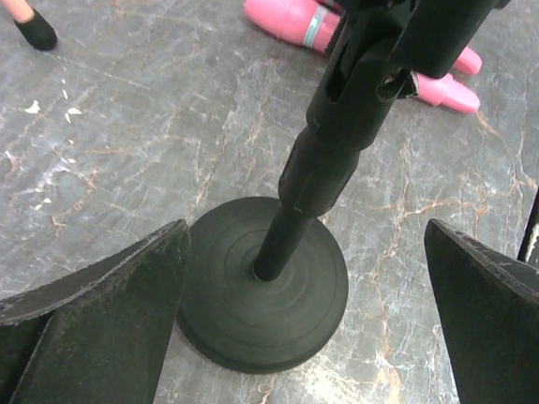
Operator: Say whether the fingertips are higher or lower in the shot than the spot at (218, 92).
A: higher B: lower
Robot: B: lower
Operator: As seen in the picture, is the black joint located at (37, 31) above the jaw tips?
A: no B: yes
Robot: B: yes
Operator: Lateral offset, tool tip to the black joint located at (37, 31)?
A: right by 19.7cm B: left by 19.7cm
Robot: B: left by 19.7cm
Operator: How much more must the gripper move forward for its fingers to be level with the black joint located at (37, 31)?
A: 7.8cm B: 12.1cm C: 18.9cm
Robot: C: 18.9cm
